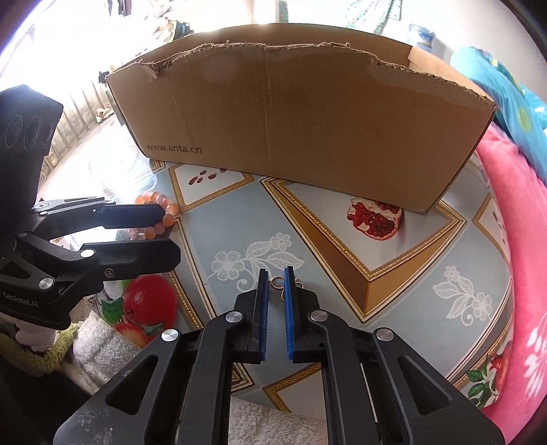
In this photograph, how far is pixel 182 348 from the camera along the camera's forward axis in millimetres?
64

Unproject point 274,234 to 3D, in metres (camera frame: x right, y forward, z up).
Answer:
(-0.003, 0.147, -0.006)

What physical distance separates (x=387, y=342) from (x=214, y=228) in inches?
5.17

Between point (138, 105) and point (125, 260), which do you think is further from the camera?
point (138, 105)

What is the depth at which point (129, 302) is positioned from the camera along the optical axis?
11.9cm

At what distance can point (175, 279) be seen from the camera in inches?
5.09

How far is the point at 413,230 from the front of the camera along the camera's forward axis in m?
0.143

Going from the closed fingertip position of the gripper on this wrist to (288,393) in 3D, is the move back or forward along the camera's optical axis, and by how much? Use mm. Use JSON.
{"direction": "back", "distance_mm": 37}

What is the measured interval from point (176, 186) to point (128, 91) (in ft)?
0.338

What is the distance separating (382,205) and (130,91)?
0.236 meters

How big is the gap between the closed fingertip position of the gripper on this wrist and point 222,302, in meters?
0.039

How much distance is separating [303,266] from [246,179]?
0.088m

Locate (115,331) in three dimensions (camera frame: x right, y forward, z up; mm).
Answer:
(-125, 108, -81)

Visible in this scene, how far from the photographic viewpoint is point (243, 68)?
3.70 inches

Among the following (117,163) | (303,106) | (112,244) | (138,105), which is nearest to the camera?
(112,244)

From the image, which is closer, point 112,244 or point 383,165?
point 112,244

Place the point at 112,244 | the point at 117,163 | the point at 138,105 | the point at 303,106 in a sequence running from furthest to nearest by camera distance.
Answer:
the point at 117,163 → the point at 138,105 → the point at 303,106 → the point at 112,244

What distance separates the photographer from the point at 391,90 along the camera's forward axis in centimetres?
8.1

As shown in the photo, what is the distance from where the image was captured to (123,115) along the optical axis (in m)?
0.143

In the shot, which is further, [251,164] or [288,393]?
[251,164]

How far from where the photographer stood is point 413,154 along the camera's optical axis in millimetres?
109

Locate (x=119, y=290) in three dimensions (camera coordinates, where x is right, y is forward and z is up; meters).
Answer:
(-0.124, 0.124, -0.050)

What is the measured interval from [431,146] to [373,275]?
9.3 cm

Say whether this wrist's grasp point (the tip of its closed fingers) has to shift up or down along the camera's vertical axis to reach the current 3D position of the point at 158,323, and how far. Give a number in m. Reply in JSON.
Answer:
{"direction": "down", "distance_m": 0.029}

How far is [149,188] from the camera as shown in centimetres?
17.6

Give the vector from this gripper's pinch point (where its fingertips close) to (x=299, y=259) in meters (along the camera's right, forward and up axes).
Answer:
(0.012, 0.007, 0.014)

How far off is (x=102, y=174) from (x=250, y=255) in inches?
9.21
